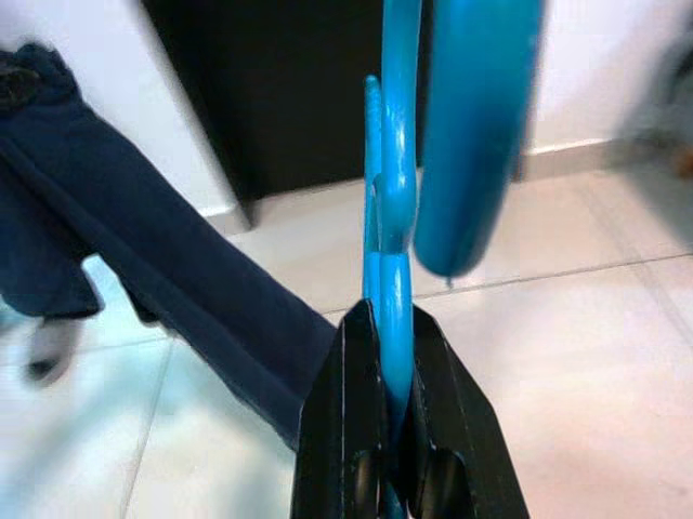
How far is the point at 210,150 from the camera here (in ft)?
3.557

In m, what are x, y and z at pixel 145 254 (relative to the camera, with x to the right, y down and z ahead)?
(-0.130, 0.000, 0.284)

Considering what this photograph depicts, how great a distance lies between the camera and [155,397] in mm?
945

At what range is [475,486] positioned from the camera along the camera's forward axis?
6.0cm

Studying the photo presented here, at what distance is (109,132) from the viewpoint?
27.5 cm

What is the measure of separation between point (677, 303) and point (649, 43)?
56.5 cm

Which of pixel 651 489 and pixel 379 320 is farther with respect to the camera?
pixel 651 489

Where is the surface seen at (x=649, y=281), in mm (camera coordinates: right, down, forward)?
(633, 56, 905)

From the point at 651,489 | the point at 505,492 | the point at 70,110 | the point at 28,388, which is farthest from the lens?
the point at 28,388

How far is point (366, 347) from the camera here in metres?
0.078

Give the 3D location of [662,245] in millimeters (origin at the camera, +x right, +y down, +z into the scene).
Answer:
(693, -19, 950)

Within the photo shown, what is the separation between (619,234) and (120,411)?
1.175 meters

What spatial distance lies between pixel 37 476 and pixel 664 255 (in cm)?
137.6

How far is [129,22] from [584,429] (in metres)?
1.147

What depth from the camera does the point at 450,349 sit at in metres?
0.080

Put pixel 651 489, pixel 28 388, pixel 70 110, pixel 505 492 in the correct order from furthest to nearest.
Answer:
pixel 28 388 → pixel 651 489 → pixel 70 110 → pixel 505 492

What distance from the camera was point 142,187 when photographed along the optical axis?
0.926 ft

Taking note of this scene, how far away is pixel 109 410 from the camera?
94.6cm

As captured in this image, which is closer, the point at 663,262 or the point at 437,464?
the point at 437,464

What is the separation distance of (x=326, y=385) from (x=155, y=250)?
0.808ft

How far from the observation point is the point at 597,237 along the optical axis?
1.001m

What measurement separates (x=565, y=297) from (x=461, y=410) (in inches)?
37.88

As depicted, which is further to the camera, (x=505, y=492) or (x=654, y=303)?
(x=654, y=303)
